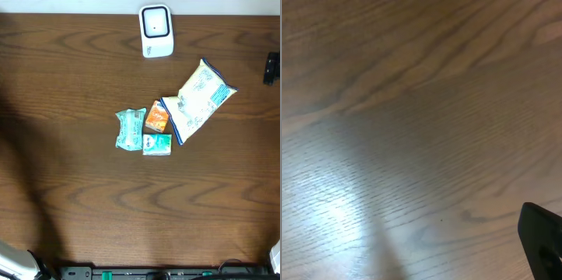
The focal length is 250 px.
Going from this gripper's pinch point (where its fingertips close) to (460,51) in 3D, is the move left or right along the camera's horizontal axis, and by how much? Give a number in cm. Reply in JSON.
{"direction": "right", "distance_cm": 5.5}

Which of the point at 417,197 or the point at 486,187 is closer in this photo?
the point at 417,197

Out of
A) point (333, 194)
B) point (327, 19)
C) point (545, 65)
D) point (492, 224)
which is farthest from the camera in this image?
point (492, 224)

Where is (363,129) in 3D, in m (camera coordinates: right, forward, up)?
(-0.063, 0.270, 0.011)

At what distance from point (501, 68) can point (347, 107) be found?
17.8cm

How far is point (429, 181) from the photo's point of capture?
318 mm

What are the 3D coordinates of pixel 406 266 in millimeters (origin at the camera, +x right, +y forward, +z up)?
(-22, 352, -176)

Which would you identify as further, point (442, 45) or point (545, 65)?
point (545, 65)

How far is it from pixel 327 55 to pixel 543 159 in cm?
30.3

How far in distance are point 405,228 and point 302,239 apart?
13.0 cm

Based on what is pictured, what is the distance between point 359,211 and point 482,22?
25.3cm

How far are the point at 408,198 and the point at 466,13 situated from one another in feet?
0.716

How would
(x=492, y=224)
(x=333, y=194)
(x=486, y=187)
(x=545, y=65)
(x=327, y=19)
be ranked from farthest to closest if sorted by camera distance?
1. (x=492, y=224)
2. (x=486, y=187)
3. (x=545, y=65)
4. (x=333, y=194)
5. (x=327, y=19)

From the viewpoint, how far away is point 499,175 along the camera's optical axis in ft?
1.147

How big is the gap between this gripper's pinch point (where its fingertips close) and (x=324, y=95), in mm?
190

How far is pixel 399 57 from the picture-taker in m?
0.258

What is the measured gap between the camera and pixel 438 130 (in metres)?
0.299

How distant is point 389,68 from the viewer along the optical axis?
25.8 cm

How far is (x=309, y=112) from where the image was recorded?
0.245 meters

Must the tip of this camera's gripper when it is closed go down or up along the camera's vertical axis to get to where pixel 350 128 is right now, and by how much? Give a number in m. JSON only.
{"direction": "up", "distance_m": 0.047}

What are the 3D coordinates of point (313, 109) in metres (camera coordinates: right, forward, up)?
(-0.111, 0.245, 0.032)

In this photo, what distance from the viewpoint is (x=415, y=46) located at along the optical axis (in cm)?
26.0

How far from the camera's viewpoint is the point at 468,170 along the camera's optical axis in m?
0.331

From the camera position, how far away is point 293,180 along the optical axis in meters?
0.261

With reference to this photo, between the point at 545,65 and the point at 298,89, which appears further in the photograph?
the point at 545,65

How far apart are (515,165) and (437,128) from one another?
12.5cm

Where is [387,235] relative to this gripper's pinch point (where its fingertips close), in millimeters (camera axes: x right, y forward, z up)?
(-30, 231, -89)
